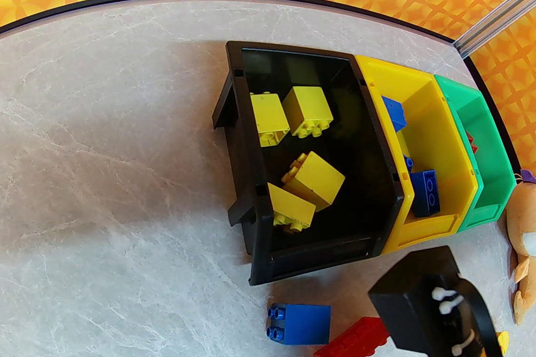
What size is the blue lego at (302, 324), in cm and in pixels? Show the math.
Actual span ~ 4.7 cm
Opposite edges: (269, 323), (329, 325)
Apparent span = sqrt((329 - 269)**2 + (325 - 323)**2) = 60 px
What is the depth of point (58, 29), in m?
0.247
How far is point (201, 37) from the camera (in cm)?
29.9
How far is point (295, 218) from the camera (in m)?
0.244
